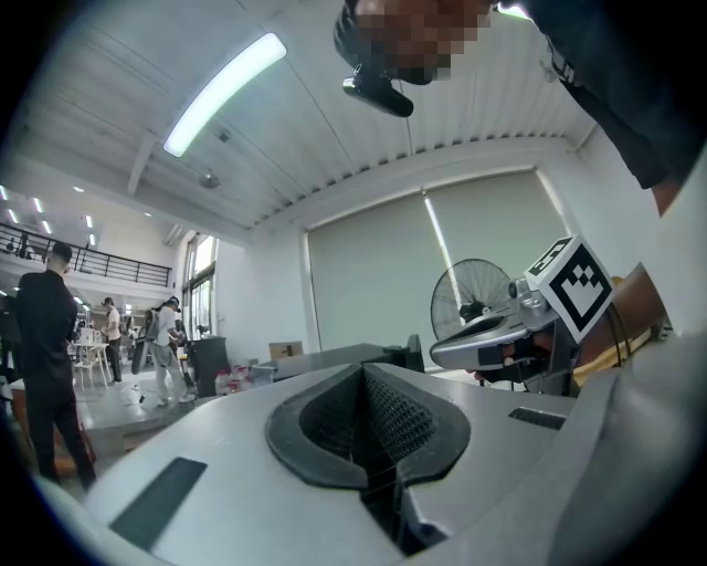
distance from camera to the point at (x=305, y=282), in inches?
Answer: 86.3 inches
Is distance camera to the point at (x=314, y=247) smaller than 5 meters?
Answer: yes
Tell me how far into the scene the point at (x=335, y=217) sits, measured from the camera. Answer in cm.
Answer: 227.6 centimeters
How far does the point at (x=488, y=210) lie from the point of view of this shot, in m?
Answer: 1.606 meters
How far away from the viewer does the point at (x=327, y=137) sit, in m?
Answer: 1.371 meters
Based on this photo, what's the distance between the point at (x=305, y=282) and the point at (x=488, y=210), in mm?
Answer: 2514 millimeters
